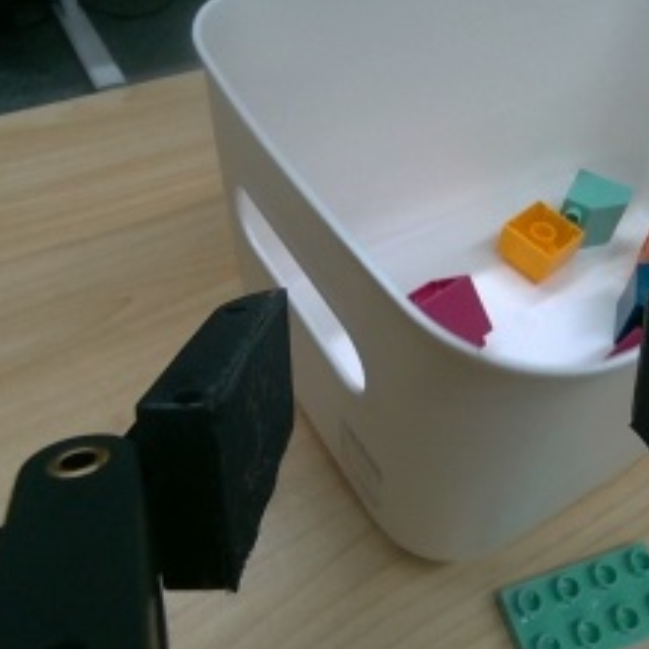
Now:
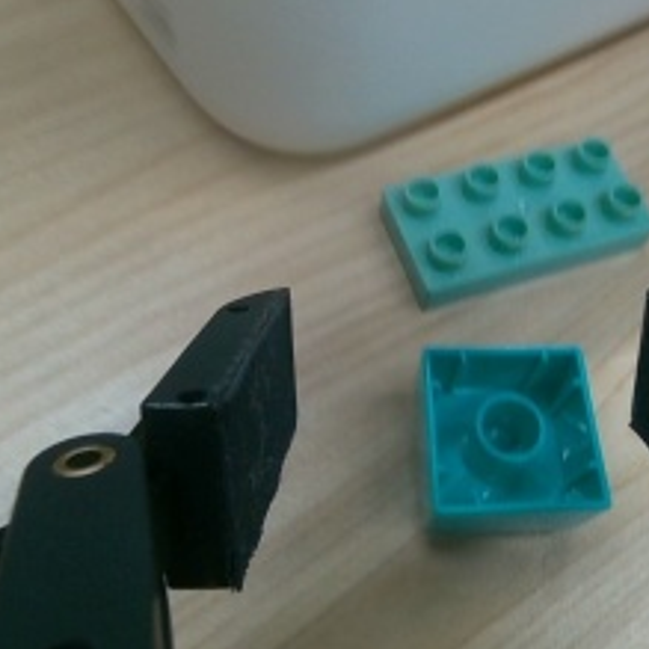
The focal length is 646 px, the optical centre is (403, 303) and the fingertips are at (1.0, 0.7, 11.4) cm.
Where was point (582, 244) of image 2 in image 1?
[635, 635]
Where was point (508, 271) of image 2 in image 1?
out of view
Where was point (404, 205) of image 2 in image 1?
[516, 605]
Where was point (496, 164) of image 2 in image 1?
[578, 567]
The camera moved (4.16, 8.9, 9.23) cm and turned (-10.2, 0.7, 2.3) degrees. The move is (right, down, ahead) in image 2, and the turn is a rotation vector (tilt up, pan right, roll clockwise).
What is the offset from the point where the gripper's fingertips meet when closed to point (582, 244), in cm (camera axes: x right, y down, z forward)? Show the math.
Match in image 1: (635, 635)
Lens distortion: small
Corrected for the turn = (635, 635) rotated by (10.2, -0.7, -2.3) degrees = (621, 491)
Disparity in y = 491 - 244 = 247 px
Pixels from centre = 491 - 303 = 188 px
Depth = (focal length * move down - pixels from centre * move ahead) / disparity = (646 * 8.9 - 188 * 9.23) / 247 = (5749.4 - 1735.24) / 247 = 4014.16 / 247 = 16.3 cm
Right of the camera = (x - centre x) * depth / focal length = (582 - 403) * 16.3 / 646 = 4.5 cm
Down from the camera = (y - centre y) * depth / focal length = (244 - 303) * 16.3 / 646 = -1.5 cm
Offset = (right, down, depth) - fingertips = (4.5, -1.5, 16.3) - (1.0, 0.7, 11.4) = (3.5, -2.2, 4.9) cm
Between the fingers? no
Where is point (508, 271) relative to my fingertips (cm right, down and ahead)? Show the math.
Match in image 1: out of view, so can't triangulate
Depth ≈ 15.2 cm
Right of the camera = (x - centre x) * depth / focal length = (508 - 403) * 15.2 / 646 = 2.5 cm
Down from the camera = (y - centre y) * depth / focal length = (271 - 303) * 15.2 / 646 = -0.8 cm
Offset = (right, down, depth) - fingertips = (2.5, -0.8, 15.2) - (1.0, 0.7, 11.4) = (1.5, -1.5, 3.8) cm
Between the fingers? no
